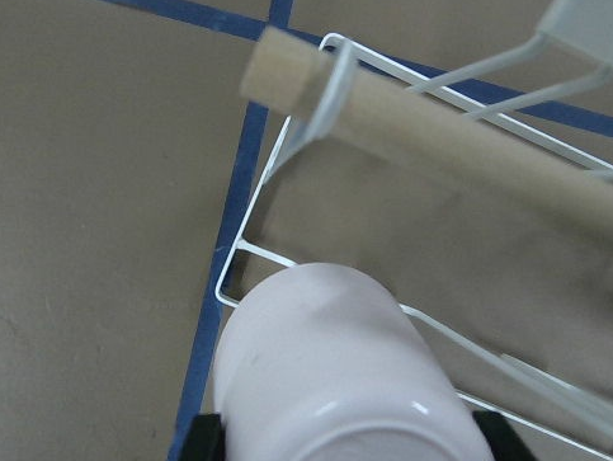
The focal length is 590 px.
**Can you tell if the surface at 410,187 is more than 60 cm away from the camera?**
No

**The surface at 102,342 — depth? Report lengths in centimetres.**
About 27 cm

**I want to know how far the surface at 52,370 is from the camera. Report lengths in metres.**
About 0.27 m

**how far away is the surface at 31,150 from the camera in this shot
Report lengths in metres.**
About 0.26 m

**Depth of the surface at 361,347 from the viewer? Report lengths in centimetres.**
About 15 cm

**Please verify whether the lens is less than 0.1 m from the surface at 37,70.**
No

